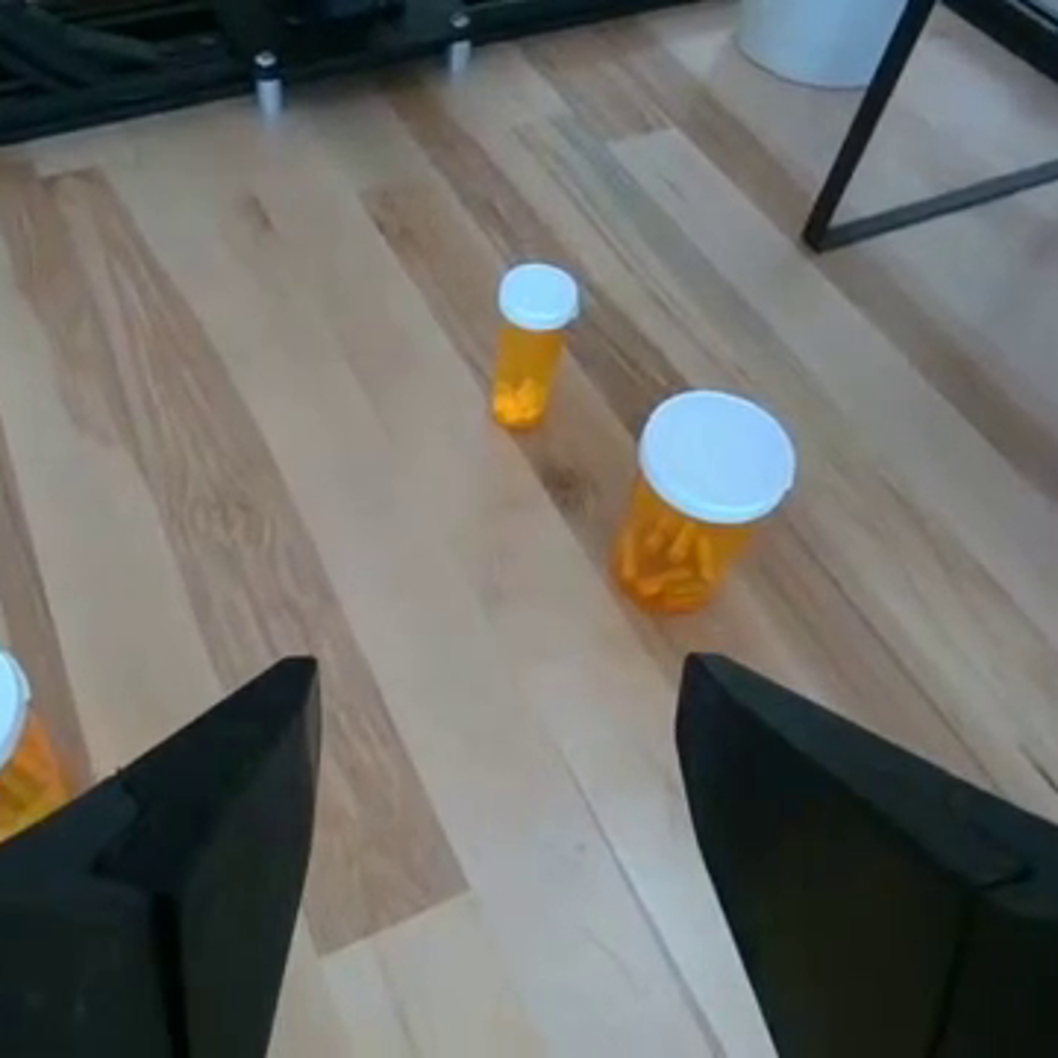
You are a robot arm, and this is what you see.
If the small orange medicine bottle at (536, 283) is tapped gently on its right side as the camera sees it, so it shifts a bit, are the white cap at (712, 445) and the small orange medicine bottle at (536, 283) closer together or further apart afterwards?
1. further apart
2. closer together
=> 1
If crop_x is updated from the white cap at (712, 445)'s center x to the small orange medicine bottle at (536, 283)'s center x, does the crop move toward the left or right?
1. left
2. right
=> 1
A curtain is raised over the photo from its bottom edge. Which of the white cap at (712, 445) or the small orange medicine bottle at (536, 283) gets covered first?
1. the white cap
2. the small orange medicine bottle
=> 1
